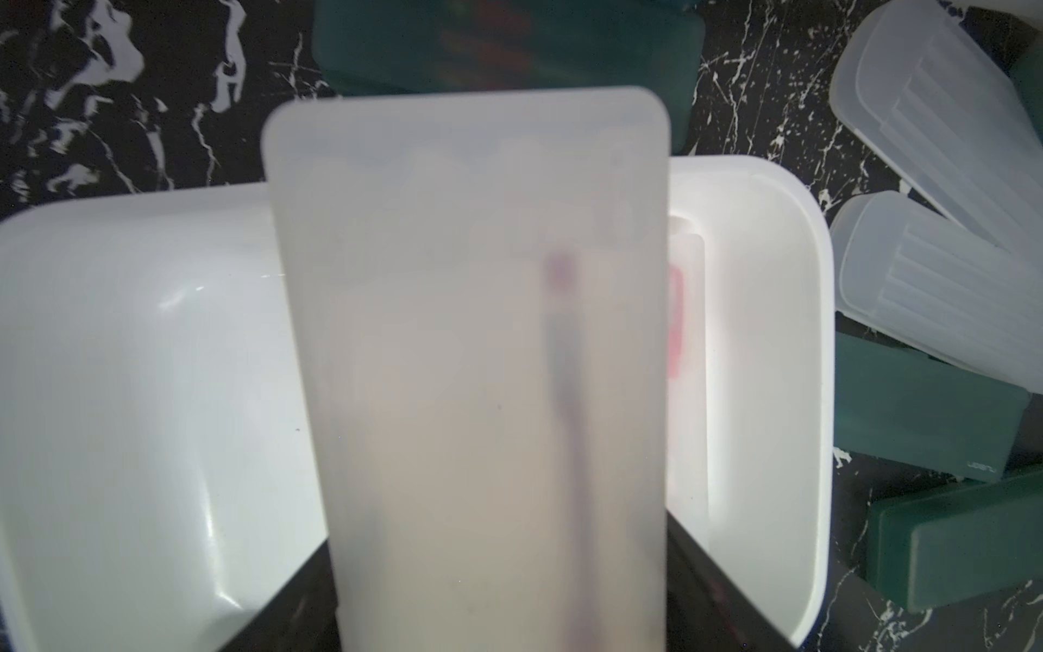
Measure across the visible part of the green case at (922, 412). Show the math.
True size ≈ 7.4 cm
Opposite edges: (911, 463), (934, 361)
Apparent size = √((934 − 911)² + (463 − 361)²) = 105 px
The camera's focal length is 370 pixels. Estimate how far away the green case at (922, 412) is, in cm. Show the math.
Distance from the camera = focal length × true size / apparent size = 370 × 7.4 / 105 = 26.1 cm
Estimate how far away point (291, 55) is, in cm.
19.1
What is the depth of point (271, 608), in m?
0.06
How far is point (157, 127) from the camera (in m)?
0.18
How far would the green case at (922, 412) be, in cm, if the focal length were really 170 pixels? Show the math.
Distance from the camera = focal length × true size / apparent size = 170 × 7.4 / 105 = 12.0 cm
